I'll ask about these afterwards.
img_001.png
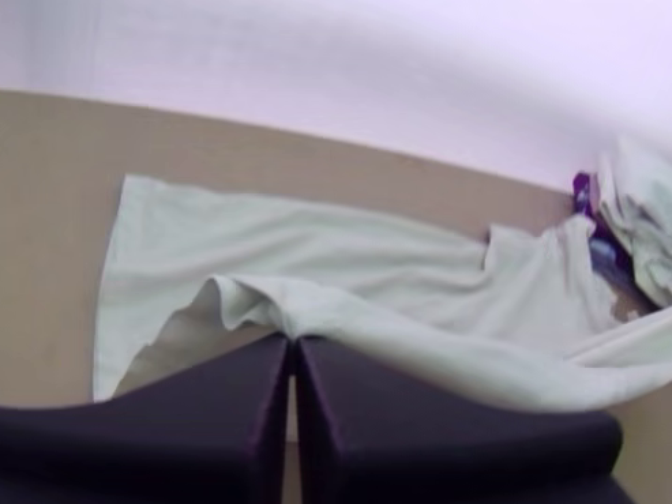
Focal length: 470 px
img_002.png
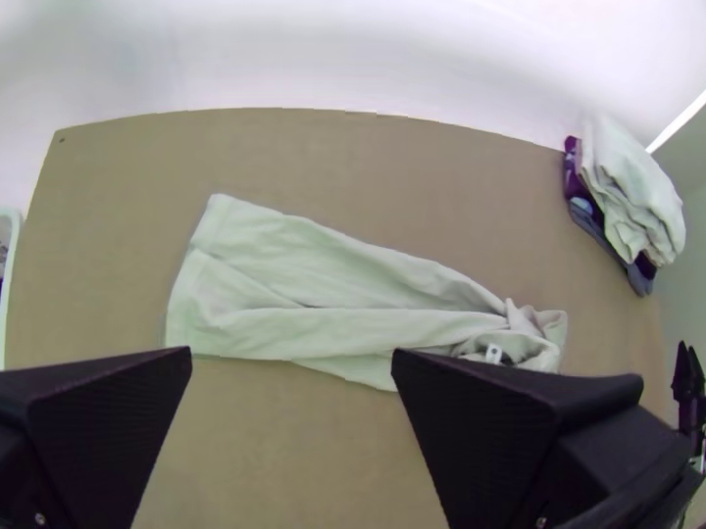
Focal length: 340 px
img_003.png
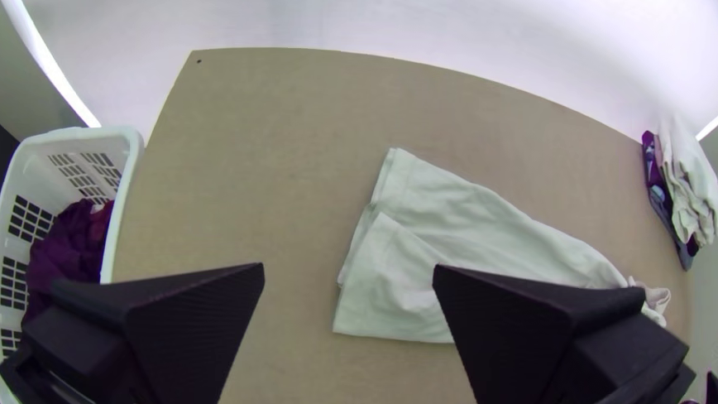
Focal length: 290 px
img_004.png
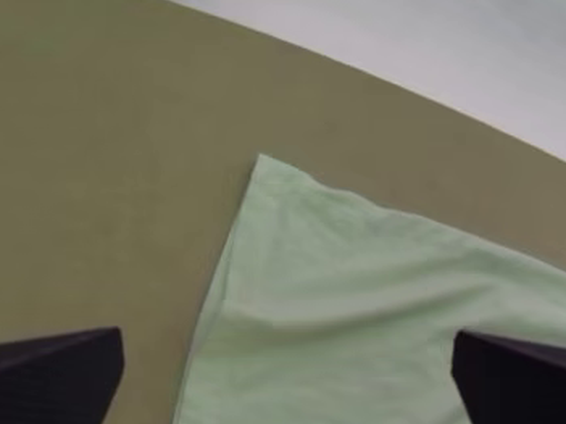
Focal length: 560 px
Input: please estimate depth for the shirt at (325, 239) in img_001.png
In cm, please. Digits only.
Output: 44.8
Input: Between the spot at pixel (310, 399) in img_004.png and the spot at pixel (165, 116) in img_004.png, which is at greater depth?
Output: spot at pixel (165, 116) in img_004.png
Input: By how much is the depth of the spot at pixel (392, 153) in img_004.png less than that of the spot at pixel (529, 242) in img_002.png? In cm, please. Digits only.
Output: 7.5
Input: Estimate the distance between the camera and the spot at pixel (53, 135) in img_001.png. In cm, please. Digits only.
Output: 38.5
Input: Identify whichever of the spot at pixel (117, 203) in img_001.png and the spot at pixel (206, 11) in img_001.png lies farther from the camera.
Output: spot at pixel (206, 11) in img_001.png
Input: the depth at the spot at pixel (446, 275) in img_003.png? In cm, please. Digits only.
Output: 9.7
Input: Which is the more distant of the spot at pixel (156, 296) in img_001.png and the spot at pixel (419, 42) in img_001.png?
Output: spot at pixel (419, 42) in img_001.png
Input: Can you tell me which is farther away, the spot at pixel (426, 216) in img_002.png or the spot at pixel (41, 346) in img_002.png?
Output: spot at pixel (426, 216) in img_002.png
